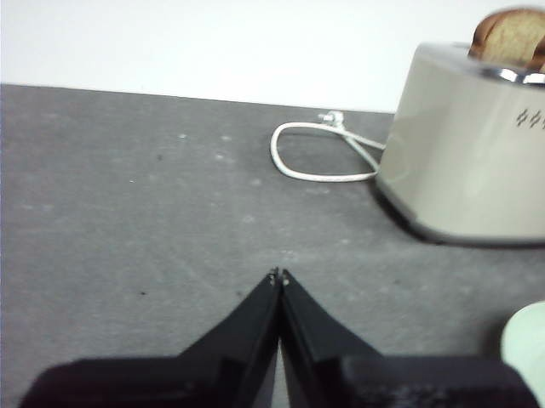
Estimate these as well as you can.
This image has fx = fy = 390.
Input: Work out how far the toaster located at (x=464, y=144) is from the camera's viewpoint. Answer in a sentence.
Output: From the viewpoint of this photo, the toaster located at (x=464, y=144) is 352 millimeters away.
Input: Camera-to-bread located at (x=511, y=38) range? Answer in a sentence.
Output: The camera sees the bread located at (x=511, y=38) at a depth of 402 millimeters.
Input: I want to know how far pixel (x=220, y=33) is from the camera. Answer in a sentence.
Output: The z-distance from the camera to pixel (x=220, y=33) is 702 millimeters.
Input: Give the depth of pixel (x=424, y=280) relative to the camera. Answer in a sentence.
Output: The camera sees pixel (x=424, y=280) at a depth of 359 millimeters.
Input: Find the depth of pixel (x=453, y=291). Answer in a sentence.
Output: The distance between the camera and pixel (x=453, y=291) comes out to 351 millimeters.
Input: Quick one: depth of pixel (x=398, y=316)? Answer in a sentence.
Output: Pixel (x=398, y=316) sits 315 millimeters from the camera.
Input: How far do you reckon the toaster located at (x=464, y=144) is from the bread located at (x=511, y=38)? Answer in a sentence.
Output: The toaster located at (x=464, y=144) and the bread located at (x=511, y=38) sit about 147 millimeters from each other.
